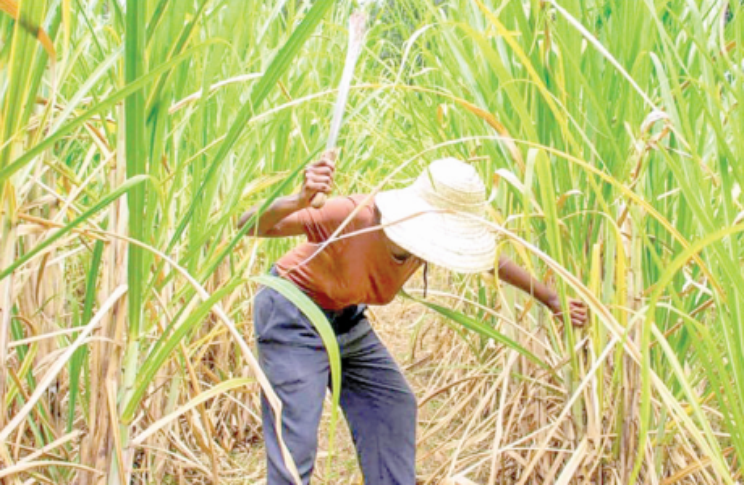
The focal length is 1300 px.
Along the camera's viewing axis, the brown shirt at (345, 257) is 417 cm out.
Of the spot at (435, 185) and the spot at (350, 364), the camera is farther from the spot at (350, 364).
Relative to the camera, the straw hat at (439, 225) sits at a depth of 382 cm.
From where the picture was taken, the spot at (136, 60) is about 263 cm away.
